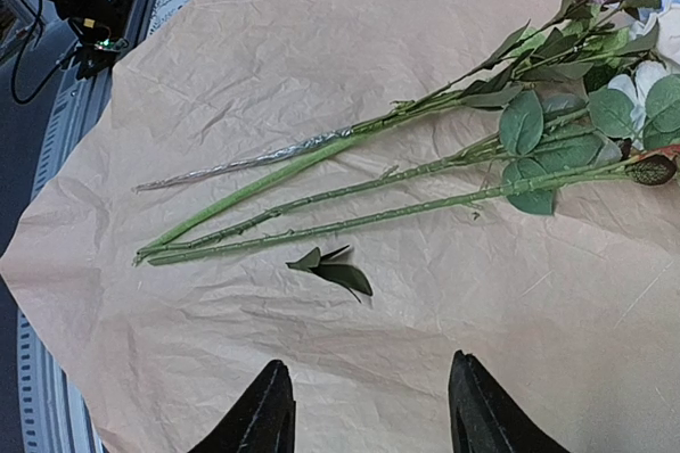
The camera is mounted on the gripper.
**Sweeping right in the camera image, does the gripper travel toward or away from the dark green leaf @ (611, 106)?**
Toward

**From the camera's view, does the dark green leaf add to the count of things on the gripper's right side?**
Yes

